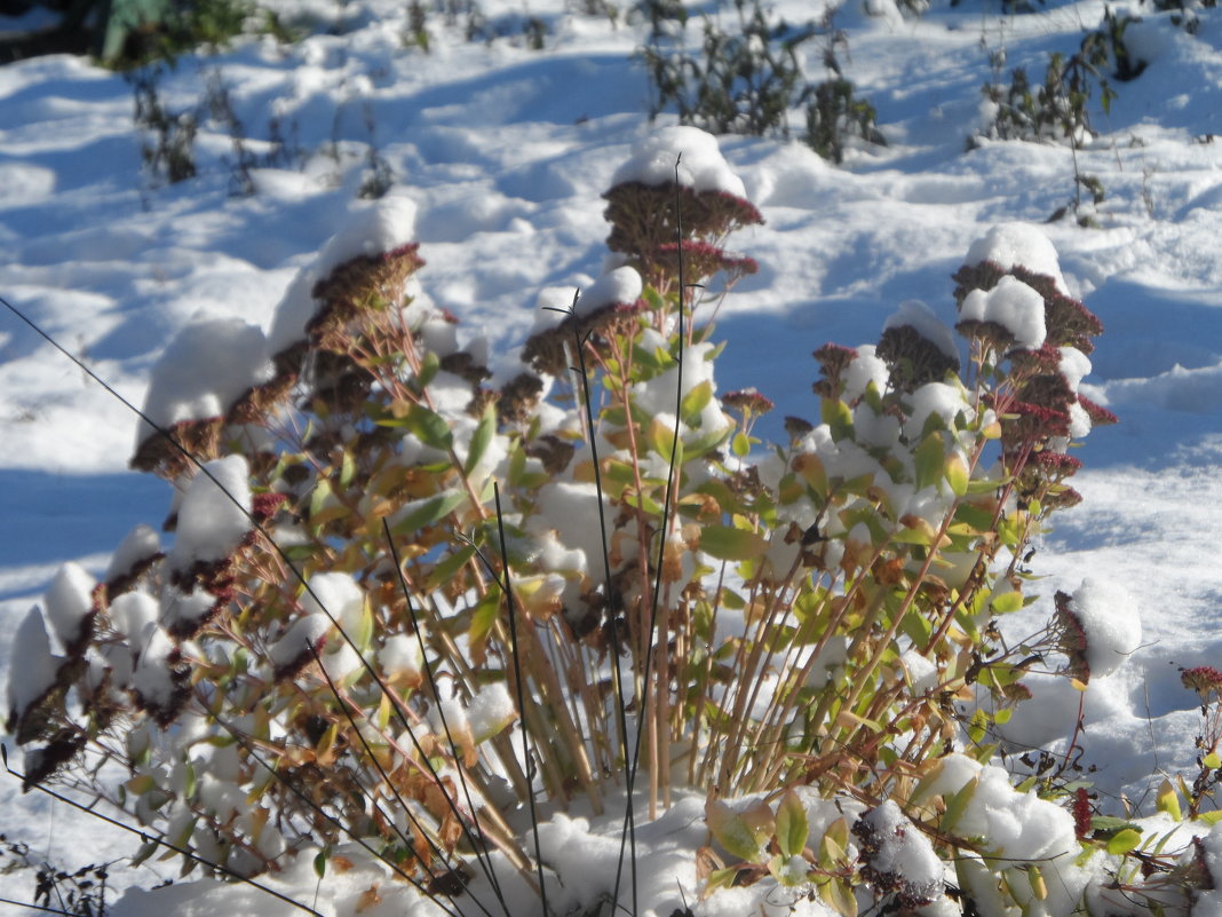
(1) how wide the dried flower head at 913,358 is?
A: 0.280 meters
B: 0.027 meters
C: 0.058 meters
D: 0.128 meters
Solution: C
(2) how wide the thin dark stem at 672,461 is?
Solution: 0.005 meters.
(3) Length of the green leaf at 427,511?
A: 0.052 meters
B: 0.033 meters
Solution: A
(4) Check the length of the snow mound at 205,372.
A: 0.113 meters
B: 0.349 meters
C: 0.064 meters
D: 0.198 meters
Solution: A
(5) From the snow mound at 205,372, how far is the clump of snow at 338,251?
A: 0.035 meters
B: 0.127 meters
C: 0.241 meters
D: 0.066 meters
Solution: B
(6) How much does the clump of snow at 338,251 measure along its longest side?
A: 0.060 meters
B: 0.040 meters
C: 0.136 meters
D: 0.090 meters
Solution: C
